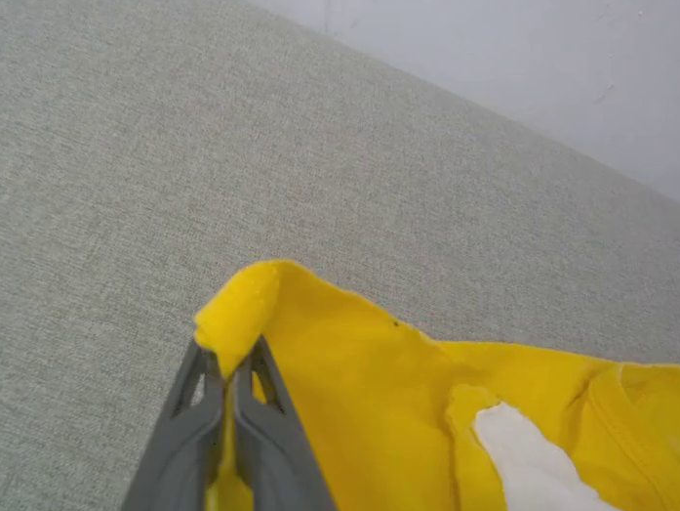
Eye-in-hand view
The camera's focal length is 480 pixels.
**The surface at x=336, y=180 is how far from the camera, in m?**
0.236 m

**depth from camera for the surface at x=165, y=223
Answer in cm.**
18.2 cm

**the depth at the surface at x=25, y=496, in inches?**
4.6 in

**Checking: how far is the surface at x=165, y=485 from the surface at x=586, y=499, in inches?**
6.1 in

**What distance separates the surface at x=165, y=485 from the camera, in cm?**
6.0 cm

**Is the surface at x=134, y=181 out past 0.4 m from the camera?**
no

